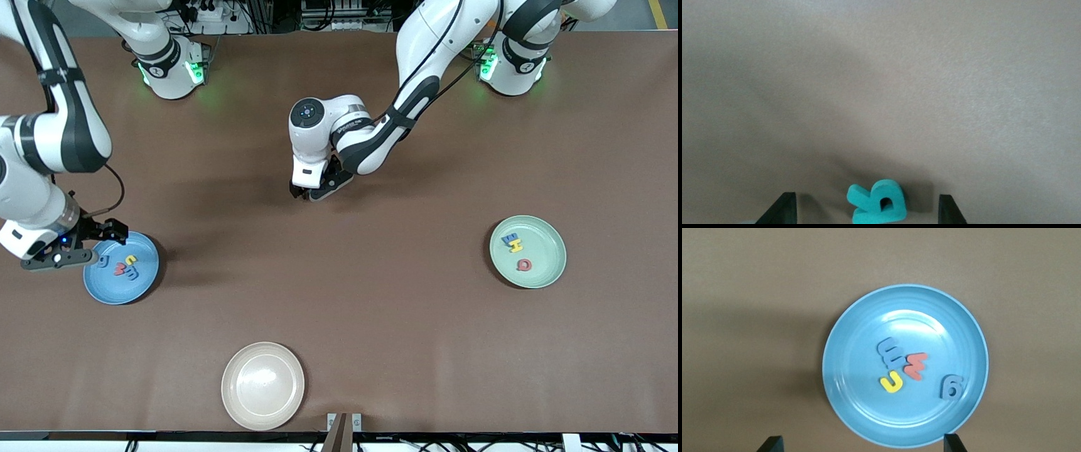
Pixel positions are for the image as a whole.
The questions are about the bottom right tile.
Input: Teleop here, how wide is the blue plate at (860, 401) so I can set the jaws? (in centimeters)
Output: 19.5 centimetres.
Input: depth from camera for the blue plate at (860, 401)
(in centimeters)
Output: 33.4 centimetres.
